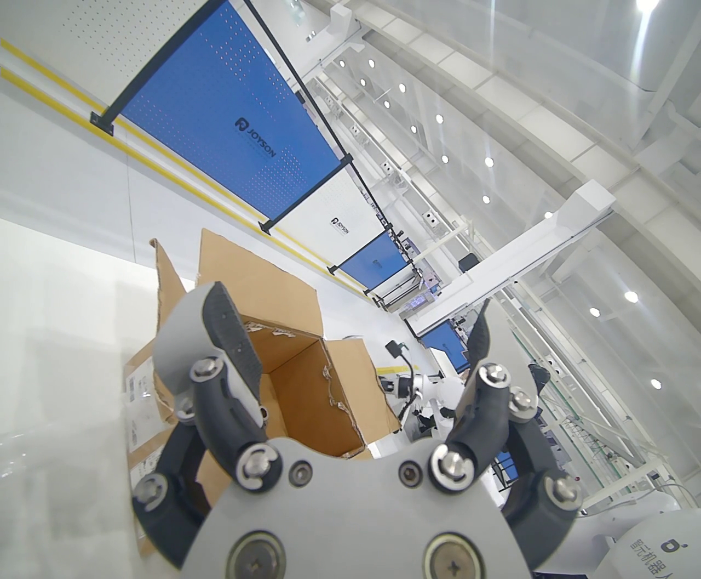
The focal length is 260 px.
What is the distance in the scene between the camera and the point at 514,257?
627.3cm

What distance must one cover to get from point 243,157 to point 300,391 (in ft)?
7.050

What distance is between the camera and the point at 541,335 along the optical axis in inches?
284.69

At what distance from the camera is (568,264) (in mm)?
6961

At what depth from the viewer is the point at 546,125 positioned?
5998 mm

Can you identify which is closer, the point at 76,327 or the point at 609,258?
the point at 76,327

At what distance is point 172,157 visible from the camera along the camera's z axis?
76.48 inches

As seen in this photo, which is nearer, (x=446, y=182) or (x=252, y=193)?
(x=252, y=193)

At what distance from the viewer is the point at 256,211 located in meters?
2.745

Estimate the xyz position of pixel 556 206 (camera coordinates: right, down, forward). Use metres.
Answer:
(5.139, -2.158, 6.527)

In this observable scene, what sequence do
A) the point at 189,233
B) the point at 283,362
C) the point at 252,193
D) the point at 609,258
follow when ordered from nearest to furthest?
the point at 283,362 → the point at 189,233 → the point at 252,193 → the point at 609,258

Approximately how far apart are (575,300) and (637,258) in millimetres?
1878

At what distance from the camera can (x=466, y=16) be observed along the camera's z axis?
6.401m

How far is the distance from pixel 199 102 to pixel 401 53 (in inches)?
374.60

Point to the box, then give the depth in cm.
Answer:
(305,378), 57.1 cm

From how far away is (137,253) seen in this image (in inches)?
48.85

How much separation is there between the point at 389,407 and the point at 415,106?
982.5 cm

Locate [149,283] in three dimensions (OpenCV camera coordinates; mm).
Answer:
(-387, -13, 475)
